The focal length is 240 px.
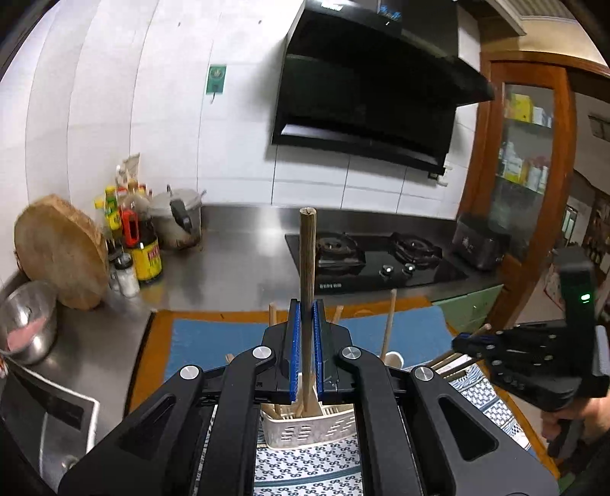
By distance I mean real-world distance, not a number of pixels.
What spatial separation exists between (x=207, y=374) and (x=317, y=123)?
37.39 inches

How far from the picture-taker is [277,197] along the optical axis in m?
1.007

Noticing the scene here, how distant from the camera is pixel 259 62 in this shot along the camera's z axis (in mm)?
717

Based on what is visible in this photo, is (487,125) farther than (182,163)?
Yes

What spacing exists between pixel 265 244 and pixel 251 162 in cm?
34.5

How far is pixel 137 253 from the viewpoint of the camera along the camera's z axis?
53.1 centimetres

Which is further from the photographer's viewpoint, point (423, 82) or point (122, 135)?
point (423, 82)

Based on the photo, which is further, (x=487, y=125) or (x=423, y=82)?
(x=487, y=125)

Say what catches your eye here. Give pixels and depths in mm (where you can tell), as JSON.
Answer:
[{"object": "brown wooden chopstick", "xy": [307, 267]}, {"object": "white slotted utensil holder", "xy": [305, 429], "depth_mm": 220}]

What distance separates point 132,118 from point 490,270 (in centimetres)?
182.9

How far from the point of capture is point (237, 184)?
0.936m

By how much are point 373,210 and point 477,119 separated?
968 mm

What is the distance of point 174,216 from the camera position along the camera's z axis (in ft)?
2.180

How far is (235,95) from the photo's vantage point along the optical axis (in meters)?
0.763

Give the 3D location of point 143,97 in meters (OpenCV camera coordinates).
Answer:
(-0.680, -0.617, 0.644)

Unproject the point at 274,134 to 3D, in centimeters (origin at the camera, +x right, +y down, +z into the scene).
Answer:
(-12.9, -43.1, 82.7)

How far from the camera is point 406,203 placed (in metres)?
1.184

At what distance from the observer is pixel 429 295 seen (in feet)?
2.453
